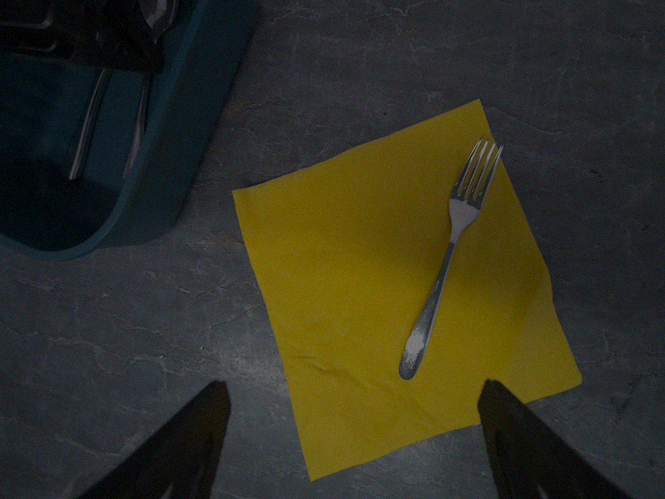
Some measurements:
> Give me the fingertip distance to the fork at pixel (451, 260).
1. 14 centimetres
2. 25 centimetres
1
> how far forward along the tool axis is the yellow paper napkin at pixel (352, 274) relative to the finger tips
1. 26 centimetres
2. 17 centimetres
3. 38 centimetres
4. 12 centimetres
4
